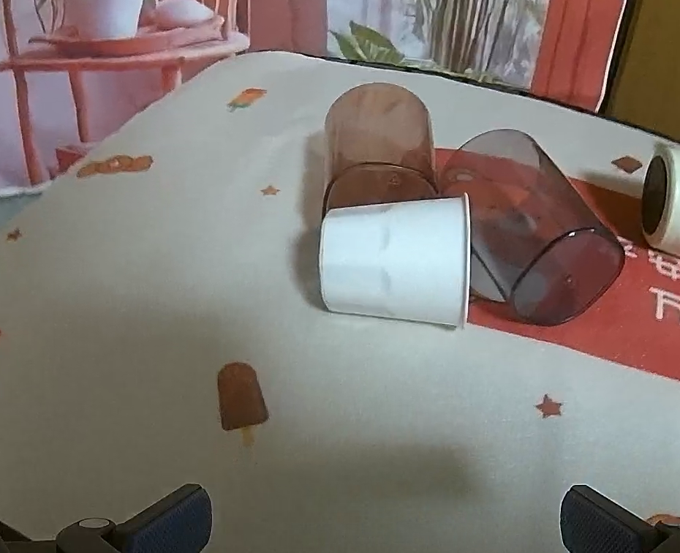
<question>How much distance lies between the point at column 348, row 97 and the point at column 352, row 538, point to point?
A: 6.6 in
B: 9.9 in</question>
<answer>B: 9.9 in</answer>
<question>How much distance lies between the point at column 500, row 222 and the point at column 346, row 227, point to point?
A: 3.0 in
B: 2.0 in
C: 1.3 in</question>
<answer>A: 3.0 in</answer>
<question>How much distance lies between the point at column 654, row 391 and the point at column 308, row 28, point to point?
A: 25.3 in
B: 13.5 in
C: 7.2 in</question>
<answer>A: 25.3 in</answer>
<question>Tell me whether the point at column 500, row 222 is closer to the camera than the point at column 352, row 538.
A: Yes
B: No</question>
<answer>B: No</answer>
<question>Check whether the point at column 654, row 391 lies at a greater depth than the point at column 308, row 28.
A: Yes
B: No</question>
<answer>B: No</answer>
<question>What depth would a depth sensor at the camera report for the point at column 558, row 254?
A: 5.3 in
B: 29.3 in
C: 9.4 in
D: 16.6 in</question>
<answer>C: 9.4 in</answer>
